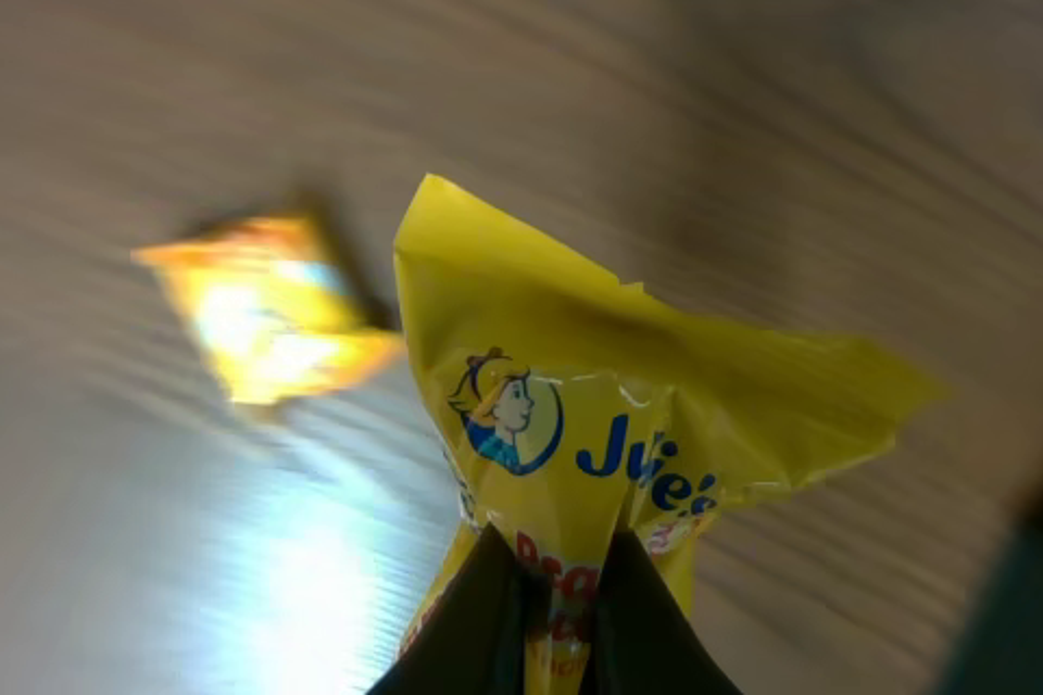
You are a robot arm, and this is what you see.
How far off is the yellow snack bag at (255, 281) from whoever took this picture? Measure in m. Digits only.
0.261
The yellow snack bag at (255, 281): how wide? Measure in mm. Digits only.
59
